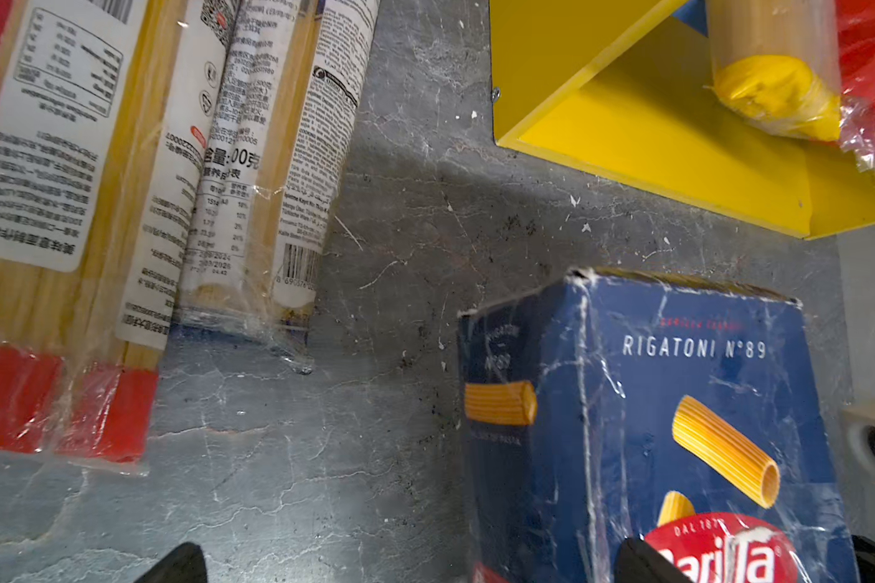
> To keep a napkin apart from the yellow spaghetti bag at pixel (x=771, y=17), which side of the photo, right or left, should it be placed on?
Left
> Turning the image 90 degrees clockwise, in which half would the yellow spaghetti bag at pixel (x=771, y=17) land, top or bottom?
Bottom
